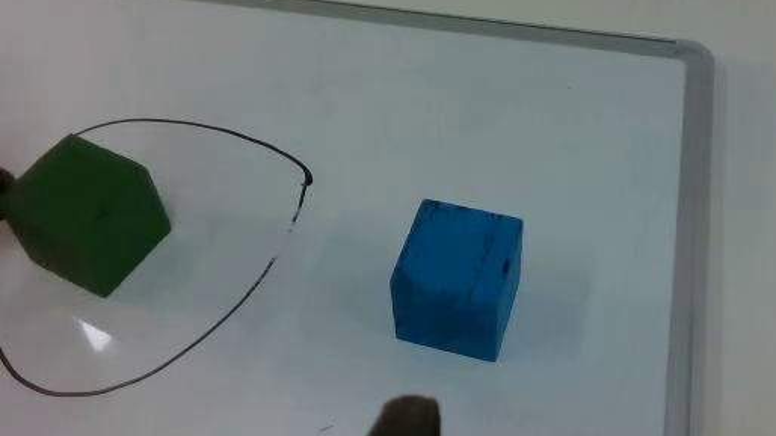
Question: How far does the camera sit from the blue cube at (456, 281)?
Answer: The blue cube at (456, 281) sits about 0.392 m away.

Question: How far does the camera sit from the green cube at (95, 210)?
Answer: The green cube at (95, 210) sits about 0.418 m away.

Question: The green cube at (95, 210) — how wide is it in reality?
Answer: Something like 0.066 m.

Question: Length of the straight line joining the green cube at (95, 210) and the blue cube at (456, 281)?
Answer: Best guess: 0.168 m.

